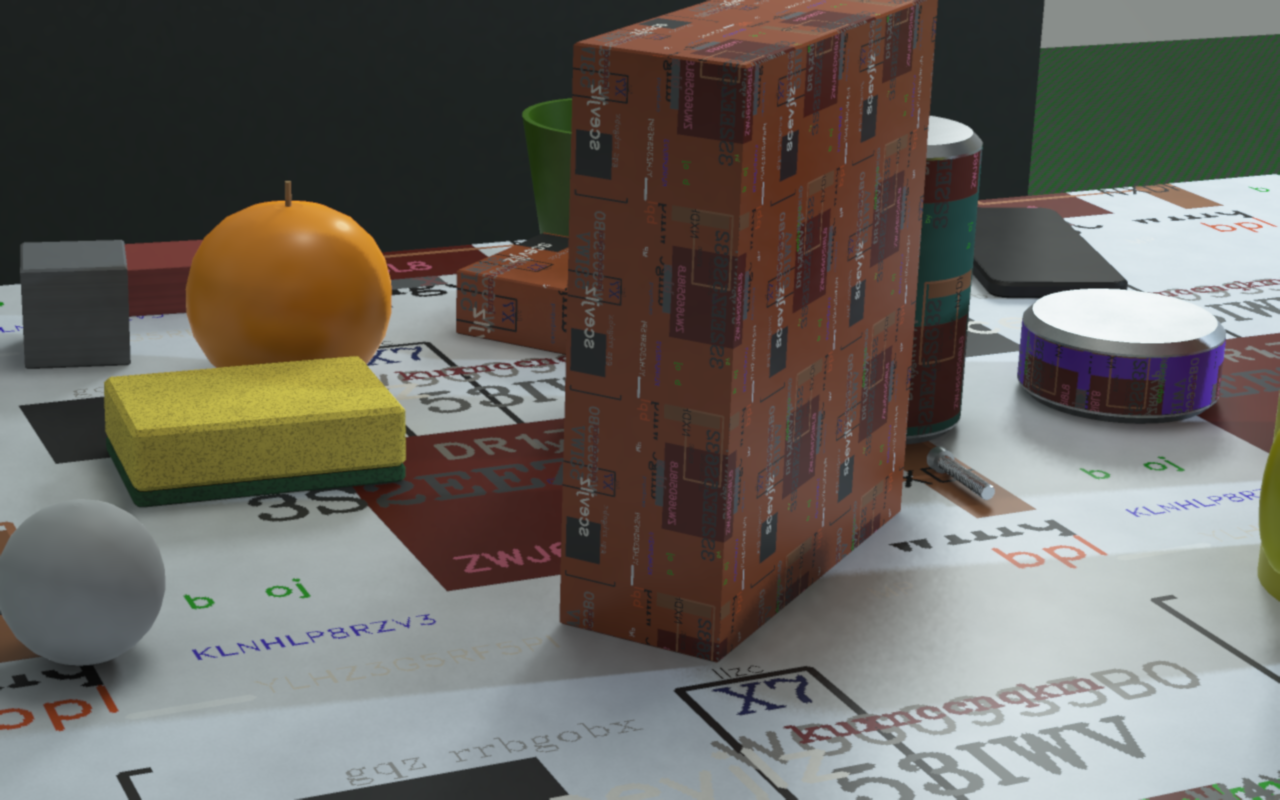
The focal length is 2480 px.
- The sponge @ (x=252, y=430) is how far from the camera, in millimetres?
= 902
- Camera-to-block @ (x=75, y=304) range, in millimetres?
= 1034
- I'm trying to figure out how much farther back point (x=1029, y=334) is than the ball @ (x=81, y=582). Any idea, in millimetres?
= 294
- How far off is point (x=261, y=583) from whoever took this picture, in millimetres?
= 837
- How far from the camera would you say the can @ (x=1121, y=356) is, in millimetres?
= 1008
